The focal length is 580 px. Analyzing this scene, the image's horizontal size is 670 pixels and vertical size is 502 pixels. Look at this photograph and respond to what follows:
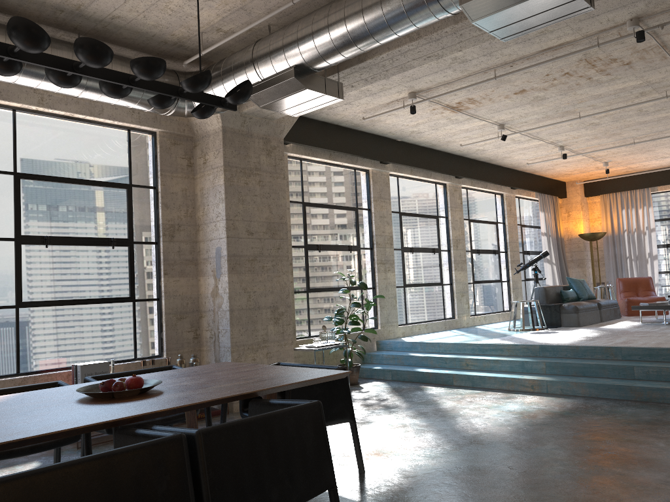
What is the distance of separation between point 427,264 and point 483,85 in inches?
154

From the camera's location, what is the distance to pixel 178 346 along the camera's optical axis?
21.3ft

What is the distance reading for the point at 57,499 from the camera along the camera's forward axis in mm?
1859

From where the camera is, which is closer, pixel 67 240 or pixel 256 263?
pixel 67 240

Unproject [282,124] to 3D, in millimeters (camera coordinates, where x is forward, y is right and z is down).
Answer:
(7037, -631, -1535)

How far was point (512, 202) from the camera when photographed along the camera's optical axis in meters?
12.7

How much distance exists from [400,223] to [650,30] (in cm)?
495

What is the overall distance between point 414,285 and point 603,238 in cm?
676

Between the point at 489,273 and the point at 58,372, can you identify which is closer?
the point at 58,372

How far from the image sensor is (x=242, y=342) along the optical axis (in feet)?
21.0

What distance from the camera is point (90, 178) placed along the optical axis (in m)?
5.99

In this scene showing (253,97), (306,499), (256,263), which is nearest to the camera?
(306,499)

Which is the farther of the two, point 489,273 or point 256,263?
point 489,273

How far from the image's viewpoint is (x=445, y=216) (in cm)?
1081

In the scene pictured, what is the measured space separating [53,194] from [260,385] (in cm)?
368

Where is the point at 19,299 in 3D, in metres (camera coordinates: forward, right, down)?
(5.39, -2.93, 0.45)

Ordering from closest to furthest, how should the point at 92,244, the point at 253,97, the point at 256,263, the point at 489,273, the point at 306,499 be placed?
the point at 306,499, the point at 253,97, the point at 92,244, the point at 256,263, the point at 489,273

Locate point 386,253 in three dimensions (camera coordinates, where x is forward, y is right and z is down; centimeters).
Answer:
(932, 83, 5)

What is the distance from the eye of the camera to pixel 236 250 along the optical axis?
6459mm

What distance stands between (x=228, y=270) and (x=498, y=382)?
3.38 metres

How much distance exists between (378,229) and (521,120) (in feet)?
8.90

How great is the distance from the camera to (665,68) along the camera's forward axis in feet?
22.4

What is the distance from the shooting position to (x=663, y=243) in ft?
44.1
